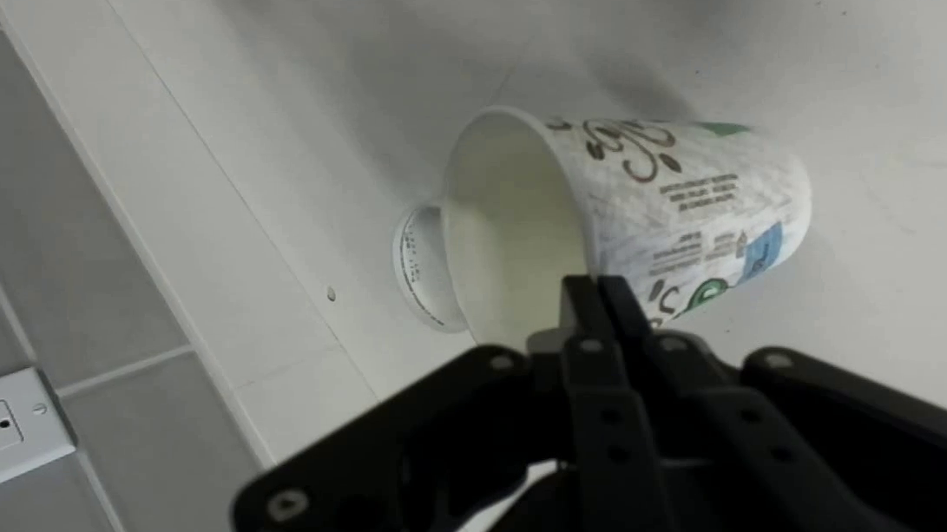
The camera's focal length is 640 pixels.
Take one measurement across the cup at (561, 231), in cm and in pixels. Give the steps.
Physical size ≈ 16.3 cm
Edges: (404, 220), (795, 248)
Size in the image = √((795 − 404)² + (248 − 220)²) = 392 px
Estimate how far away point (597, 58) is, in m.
0.326
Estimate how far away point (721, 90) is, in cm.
28.9
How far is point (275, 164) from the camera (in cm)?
55.4
